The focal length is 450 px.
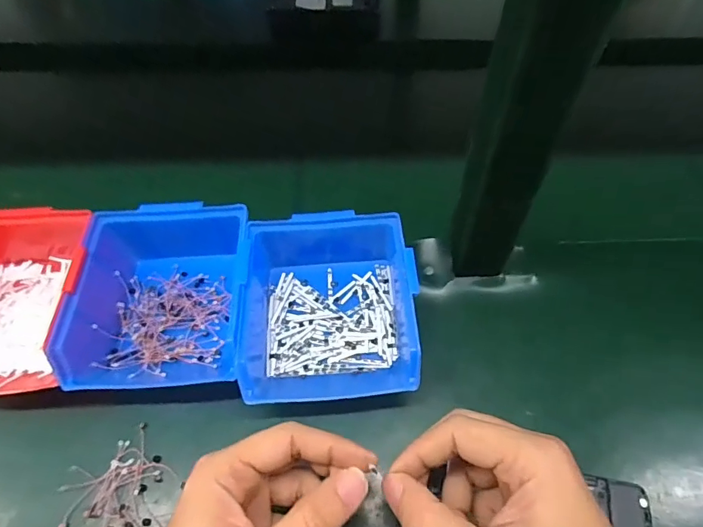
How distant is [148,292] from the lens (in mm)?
391

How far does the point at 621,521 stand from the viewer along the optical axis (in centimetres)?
26.8

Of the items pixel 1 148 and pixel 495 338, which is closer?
pixel 495 338

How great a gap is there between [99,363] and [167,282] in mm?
81

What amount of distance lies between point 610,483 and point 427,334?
0.526ft

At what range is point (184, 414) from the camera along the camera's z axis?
1.118 ft

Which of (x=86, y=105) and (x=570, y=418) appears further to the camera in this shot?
(x=86, y=105)

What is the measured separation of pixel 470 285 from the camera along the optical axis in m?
0.391

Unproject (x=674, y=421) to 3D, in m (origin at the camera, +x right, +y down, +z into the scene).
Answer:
(0.248, 0.122, 0.331)

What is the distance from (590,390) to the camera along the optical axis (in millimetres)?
348

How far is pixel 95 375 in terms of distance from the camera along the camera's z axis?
0.337 metres

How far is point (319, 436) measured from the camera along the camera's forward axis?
24.1 cm

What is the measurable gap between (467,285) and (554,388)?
0.354ft

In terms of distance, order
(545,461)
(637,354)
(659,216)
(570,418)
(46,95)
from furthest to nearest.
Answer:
(46,95) → (659,216) → (637,354) → (570,418) → (545,461)

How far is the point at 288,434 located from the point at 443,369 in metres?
0.159

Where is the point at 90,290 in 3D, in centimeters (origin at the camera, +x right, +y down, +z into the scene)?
(-19.4, 2.0, 34.7)

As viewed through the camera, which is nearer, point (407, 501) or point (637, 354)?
point (407, 501)

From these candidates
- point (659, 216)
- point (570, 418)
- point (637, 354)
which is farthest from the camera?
point (659, 216)

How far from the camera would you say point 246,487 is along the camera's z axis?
228 millimetres

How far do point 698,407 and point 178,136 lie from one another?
765mm

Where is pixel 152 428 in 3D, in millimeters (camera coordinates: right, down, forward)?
(-145, 121, 337)

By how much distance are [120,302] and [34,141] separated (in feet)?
1.619

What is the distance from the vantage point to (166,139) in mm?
748
